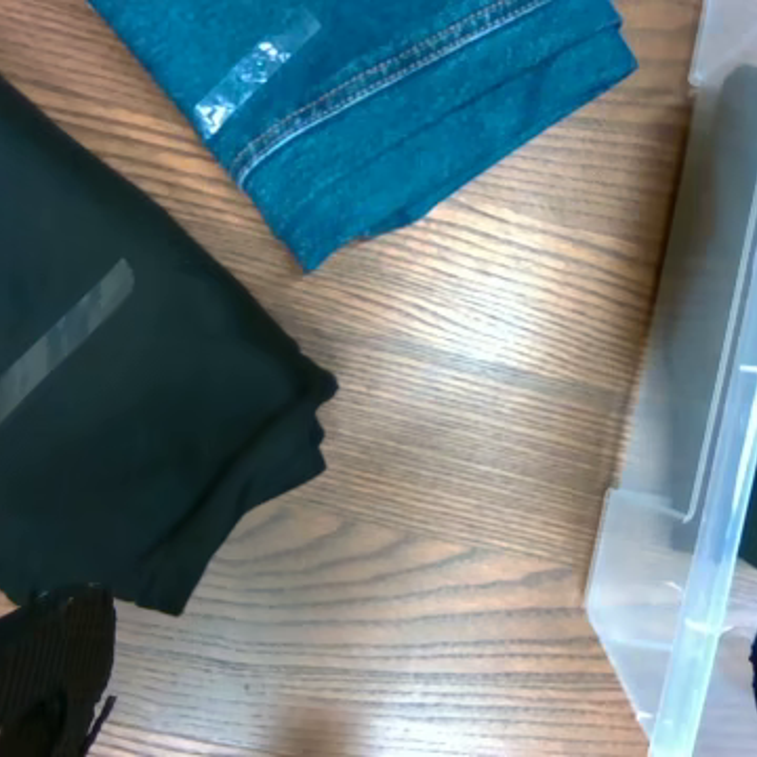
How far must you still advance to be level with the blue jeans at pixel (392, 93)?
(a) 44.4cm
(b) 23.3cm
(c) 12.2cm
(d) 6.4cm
(b) 23.3cm
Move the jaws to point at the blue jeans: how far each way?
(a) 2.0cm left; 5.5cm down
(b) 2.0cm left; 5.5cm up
(b) 2.0cm left; 5.5cm up
